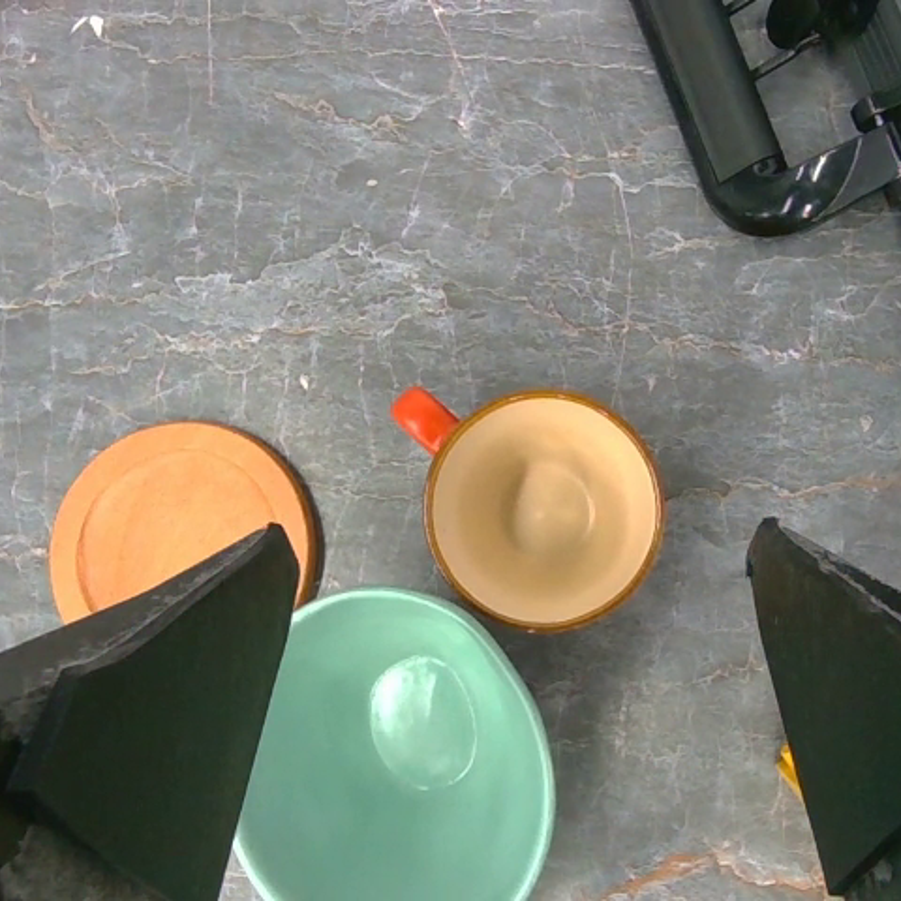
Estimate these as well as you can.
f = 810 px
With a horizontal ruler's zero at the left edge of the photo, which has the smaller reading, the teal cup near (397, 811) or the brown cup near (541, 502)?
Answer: The teal cup.
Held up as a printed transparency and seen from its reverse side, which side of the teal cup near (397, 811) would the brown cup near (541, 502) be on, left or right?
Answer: Left.
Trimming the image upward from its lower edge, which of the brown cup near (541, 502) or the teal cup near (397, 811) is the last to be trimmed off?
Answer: The brown cup.
